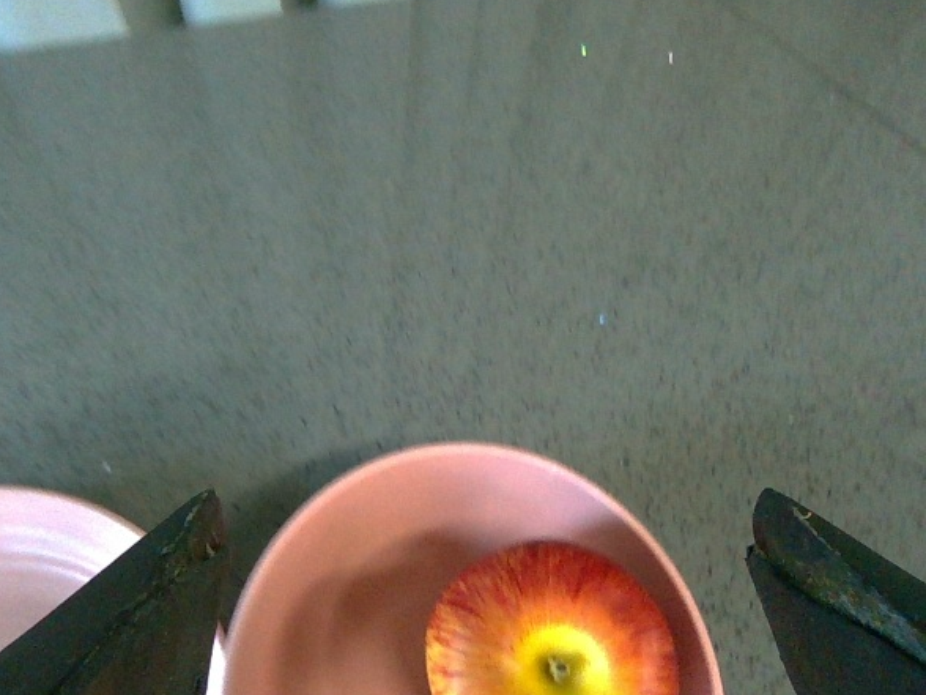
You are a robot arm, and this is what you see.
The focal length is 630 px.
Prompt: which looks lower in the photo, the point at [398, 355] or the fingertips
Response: the fingertips

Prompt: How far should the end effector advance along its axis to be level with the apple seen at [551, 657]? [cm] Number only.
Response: 2.4

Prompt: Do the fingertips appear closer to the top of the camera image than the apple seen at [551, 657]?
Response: yes

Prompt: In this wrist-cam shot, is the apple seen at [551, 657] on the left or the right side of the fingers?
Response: right

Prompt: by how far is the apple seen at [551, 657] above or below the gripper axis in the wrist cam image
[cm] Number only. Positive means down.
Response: 7.5

